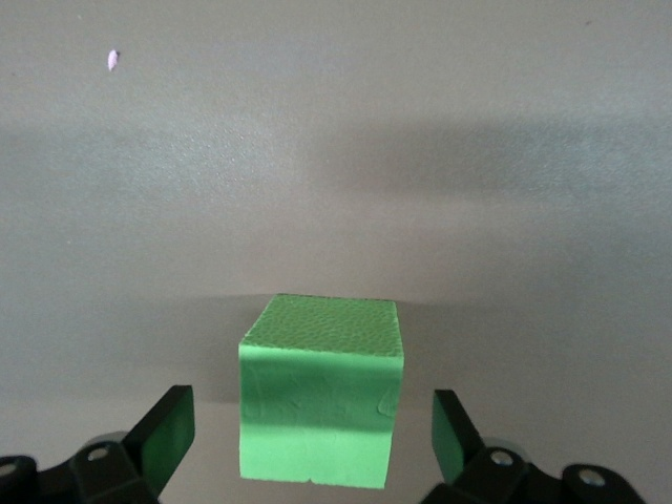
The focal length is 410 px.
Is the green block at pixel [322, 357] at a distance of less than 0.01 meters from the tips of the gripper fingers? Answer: No.
